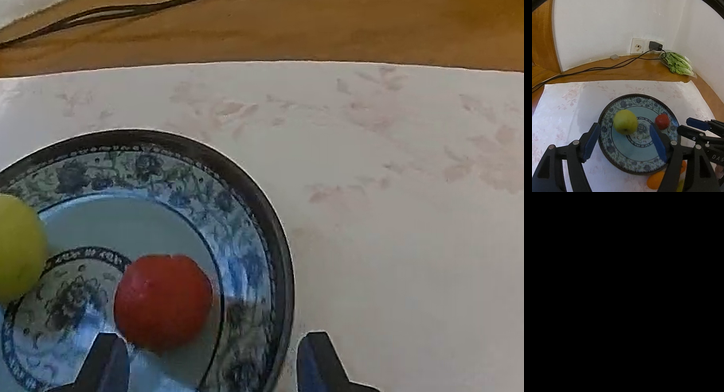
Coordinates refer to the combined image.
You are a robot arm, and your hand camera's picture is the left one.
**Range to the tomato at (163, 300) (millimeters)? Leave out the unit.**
155

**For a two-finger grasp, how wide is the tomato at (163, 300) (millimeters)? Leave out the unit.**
35

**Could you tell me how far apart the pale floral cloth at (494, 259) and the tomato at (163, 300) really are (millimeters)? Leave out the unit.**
121

